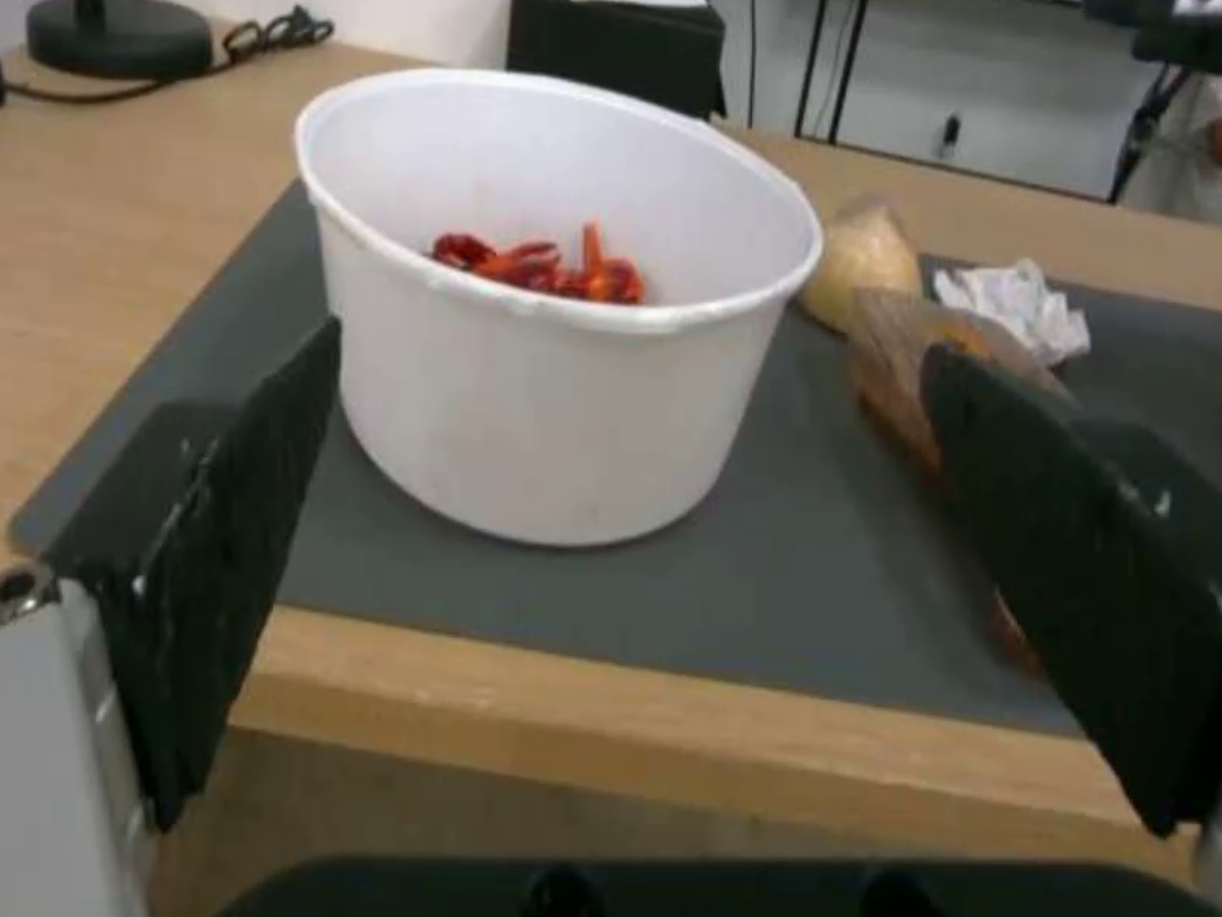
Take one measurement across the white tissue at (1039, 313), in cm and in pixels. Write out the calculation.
True span ≈ 9.2 cm
Edge pixels: (967, 270), (1089, 343)
Span in the image = √((1089 - 967)² + (343 - 270)²) = 142 px
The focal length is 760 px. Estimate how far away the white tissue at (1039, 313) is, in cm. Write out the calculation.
Distance from the camera = focal length × true span / span in the image = 760 × 9.2 / 142 = 49.2 cm
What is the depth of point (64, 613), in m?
0.072
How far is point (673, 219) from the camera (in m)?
0.410
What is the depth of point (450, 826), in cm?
105.5
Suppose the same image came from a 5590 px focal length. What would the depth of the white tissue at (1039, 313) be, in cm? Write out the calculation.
Distance from the camera = focal length × true span / span in the image = 5590 × 9.2 / 142 = 362.2 cm
